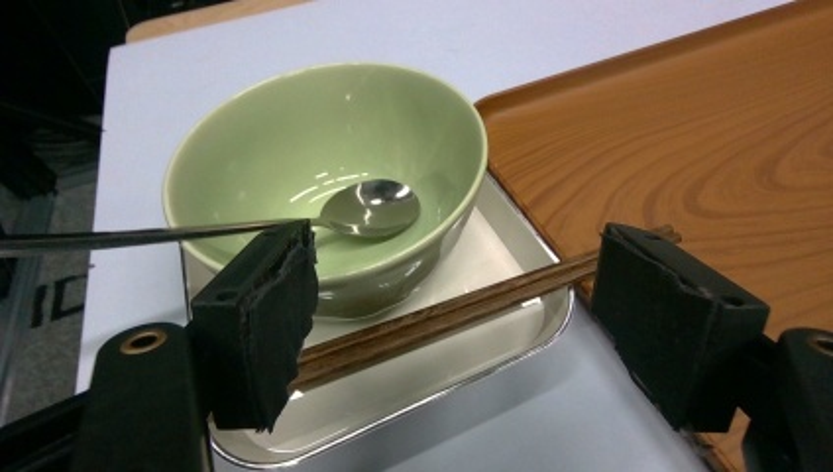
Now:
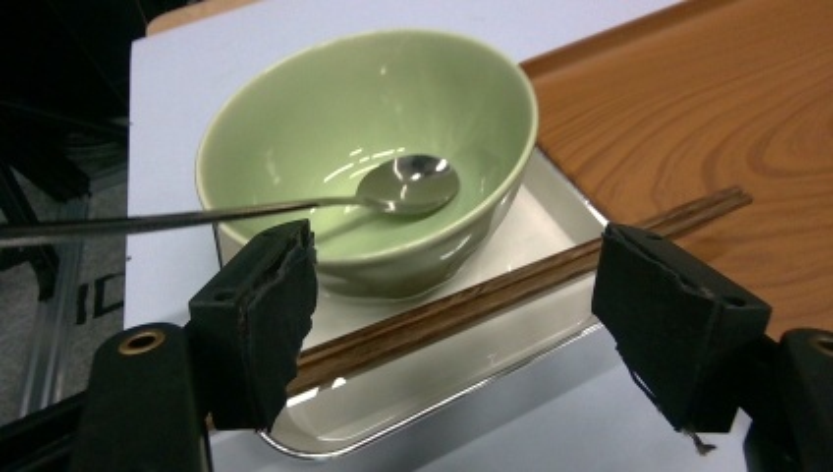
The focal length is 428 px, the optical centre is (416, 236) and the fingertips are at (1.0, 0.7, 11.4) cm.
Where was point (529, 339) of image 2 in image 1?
[475, 359]
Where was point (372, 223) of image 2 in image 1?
[333, 244]
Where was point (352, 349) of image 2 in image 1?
[306, 364]
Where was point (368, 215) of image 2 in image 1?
[330, 236]
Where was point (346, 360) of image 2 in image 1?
[302, 374]
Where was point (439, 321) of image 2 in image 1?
[389, 341]
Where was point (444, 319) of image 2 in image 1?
[394, 339]
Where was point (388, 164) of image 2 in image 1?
[352, 188]
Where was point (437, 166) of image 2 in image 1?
[398, 192]
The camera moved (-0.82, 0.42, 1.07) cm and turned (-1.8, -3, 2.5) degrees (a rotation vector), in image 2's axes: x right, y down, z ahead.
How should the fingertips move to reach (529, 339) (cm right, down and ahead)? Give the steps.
In image 1: (475, 359)
Lens distortion: small
With the camera's turn undone = (475, 359) rotated by (1.8, 3, -2.5) degrees = (502, 342)
Disparity in x = 502 - 529 = -27 px
Pixels from centre = 502 - 416 = 86 px
Depth = (focal length * move right - pixels from centre * move ahead) / disparity = (428 * (-0.82) - 86 * 1.07) / (-27) = (-350.96 - 92.02) / (-27) = -442.98 / (-27) = 16.4 cm
Right of the camera = (x - centre x) * depth / focal length = (529 - 416) * 16.4 / 428 = 4.3 cm
Down from the camera = (y - centre y) * depth / focal length = (339 - 236) * 16.4 / 428 = 3.9 cm
Offset = (right, down, depth) - fingertips = (4.3, 3.9, 16.4) - (1.0, 0.7, 11.4) = (3.3, 3.2, 5.0) cm
Would the fingertips close on that exact spot? no
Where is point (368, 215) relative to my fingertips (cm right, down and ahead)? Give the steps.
In image 1: (330, 236)
Lens distortion: small
With the camera's turn undone = (330, 236) rotated by (1.8, 3, -2.5) degrees = (353, 226)
Disparity in x = 353 - 368 = -15 px
Pixels from centre = 353 - 416 = -63 px
Depth = (focal length * move right - pixels from centre * move ahead) / disparity = (428 * (-0.82) - (-63) * 1.07) / (-15) = (-350.96 - (-67.41)) / (-15) = -283.55 / (-15) = 18.9 cm
Right of the camera = (x - centre x) * depth / focal length = (368 - 416) * 18.9 / 428 = -2.1 cm
Down from the camera = (y - centre y) * depth / focal length = (215 - 236) * 18.9 / 428 = -0.9 cm
Offset = (right, down, depth) - fingertips = (-2.1, -0.9, 18.9) - (1.0, 0.7, 11.4) = (-3.1, -1.6, 7.5) cm
Would the fingertips close on that exact spot? no
